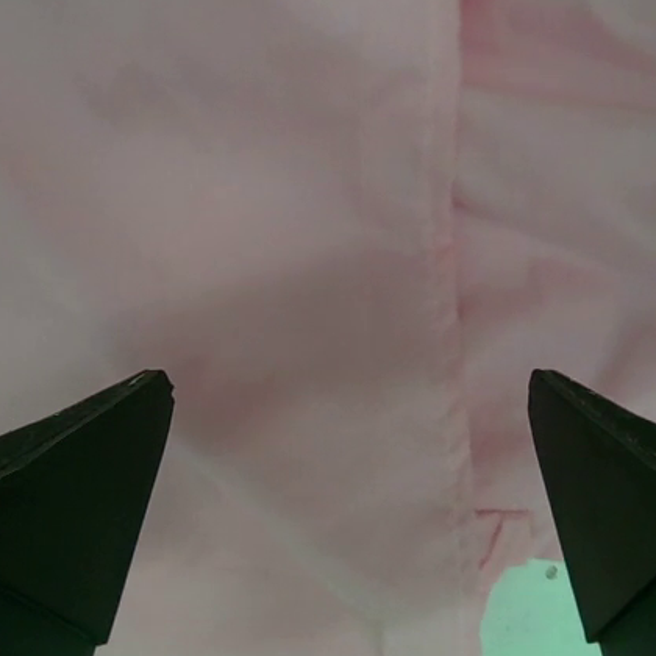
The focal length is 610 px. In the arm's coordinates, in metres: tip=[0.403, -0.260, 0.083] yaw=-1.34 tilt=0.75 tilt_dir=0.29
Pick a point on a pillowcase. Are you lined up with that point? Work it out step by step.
Pillowcase: at (453, 278)
Where the gripper would land, going straight down: (361, 338)
Gap right in the image ≈ 0.031 m
Gap up in the image ≈ 0.020 m
Image right, in the arm's axes = (cos(yaw), sin(yaw)) = (cos(-1.34), sin(-1.34)) = (0.229, -0.973)
Image up, in the arm's axes = (-sin(yaw), cos(yaw)) = (0.973, 0.229)
Move = gap right * image right + gap up * image up = 0.031 * (0.229, -0.973) + 0.020 * (0.973, 0.229) = (0.027, -0.026) m
New position = tip + move = (0.403, -0.260) + (0.027, -0.026) = (0.430, -0.286) m
Distance to move = sqrt(0.027^2 + (-0.026)^2) = 0.037 m
Lined up (within 0.02 m)? 0.037 >= 0.02, so no
